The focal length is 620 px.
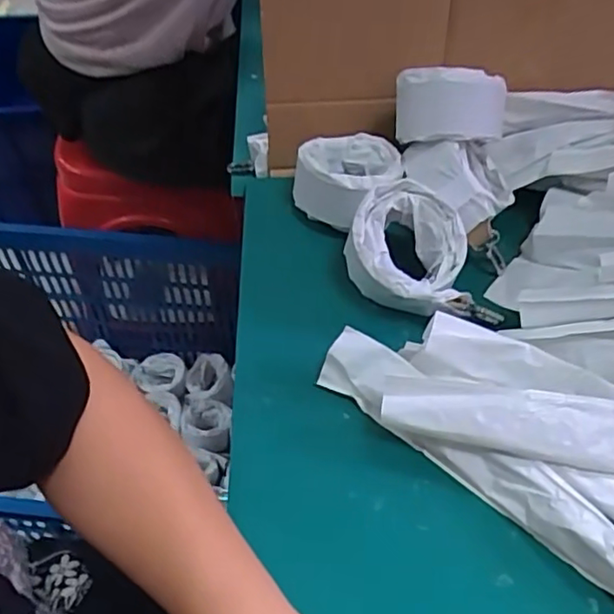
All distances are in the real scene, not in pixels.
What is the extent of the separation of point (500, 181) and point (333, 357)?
243 mm

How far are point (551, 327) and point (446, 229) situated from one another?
0.367 feet

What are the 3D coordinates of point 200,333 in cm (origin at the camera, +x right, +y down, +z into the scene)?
(-21.3, 5.4, 124.3)

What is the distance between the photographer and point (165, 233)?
3.668ft

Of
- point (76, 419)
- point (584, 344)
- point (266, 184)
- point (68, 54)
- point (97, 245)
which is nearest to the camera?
point (76, 419)

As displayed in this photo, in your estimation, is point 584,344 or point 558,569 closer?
point 558,569

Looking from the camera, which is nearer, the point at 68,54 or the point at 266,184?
the point at 266,184

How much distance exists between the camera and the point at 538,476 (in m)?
0.389

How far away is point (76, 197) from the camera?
1.135 metres

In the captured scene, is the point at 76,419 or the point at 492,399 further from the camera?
the point at 492,399

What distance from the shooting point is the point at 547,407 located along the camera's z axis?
0.398 meters

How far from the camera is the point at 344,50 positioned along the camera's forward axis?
34.82 inches

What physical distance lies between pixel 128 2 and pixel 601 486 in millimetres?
796

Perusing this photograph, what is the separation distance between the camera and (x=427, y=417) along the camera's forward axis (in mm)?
405

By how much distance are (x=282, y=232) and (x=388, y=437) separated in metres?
0.250

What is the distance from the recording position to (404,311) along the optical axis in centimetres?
50.8

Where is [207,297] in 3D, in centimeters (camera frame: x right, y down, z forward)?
(-18.2, -1.6, 115.2)

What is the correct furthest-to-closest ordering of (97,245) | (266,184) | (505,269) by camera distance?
(97,245), (266,184), (505,269)

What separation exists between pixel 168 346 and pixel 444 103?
2.857ft

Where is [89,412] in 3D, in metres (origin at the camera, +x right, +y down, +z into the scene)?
(-0.117, 0.057, 0.333)

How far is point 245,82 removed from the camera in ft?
2.789

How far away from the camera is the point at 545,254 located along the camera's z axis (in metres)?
0.543

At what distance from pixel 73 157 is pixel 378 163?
72.3 centimetres
